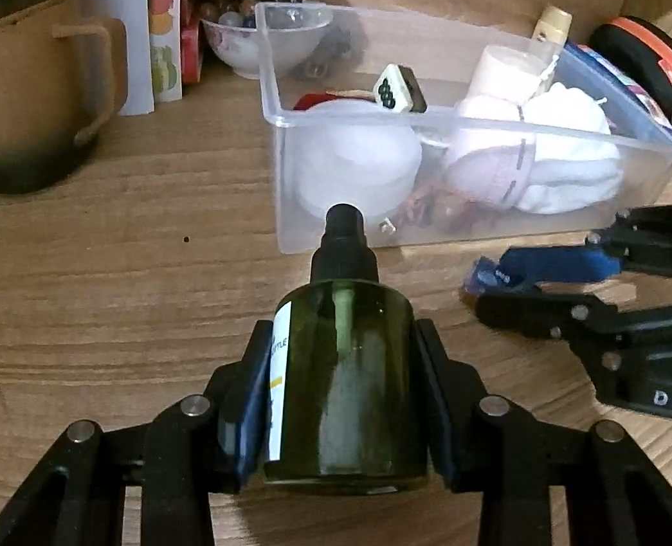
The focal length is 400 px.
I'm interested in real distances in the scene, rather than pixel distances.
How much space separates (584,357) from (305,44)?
255 millimetres

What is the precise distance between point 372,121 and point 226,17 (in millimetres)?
189

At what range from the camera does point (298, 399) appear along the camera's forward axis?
0.086 meters

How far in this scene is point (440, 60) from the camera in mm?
267

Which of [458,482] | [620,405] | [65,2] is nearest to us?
[458,482]

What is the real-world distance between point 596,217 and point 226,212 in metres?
0.223

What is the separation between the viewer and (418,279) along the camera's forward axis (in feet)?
0.592

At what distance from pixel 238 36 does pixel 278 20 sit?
0.033m

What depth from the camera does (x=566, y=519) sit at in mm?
111

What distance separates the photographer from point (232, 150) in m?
0.223

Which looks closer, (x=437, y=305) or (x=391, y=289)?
(x=391, y=289)

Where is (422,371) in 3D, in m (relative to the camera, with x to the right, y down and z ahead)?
(0.021, 0.025, 0.095)

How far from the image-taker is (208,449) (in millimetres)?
75

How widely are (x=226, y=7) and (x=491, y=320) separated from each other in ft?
0.898

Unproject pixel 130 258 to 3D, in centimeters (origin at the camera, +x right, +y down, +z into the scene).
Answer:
(-9.4, -0.5, 16.4)

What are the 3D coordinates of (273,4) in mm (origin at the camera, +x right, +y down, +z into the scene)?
(-42, -173, 212)

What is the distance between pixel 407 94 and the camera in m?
0.201

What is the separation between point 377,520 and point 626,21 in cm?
53.2

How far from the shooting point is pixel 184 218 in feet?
0.605

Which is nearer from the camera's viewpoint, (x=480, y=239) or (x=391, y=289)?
(x=391, y=289)

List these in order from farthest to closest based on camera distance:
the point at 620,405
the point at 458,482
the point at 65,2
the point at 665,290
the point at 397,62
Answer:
1. the point at 397,62
2. the point at 665,290
3. the point at 65,2
4. the point at 620,405
5. the point at 458,482

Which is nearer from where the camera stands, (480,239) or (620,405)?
(620,405)

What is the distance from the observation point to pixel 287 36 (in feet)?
0.776
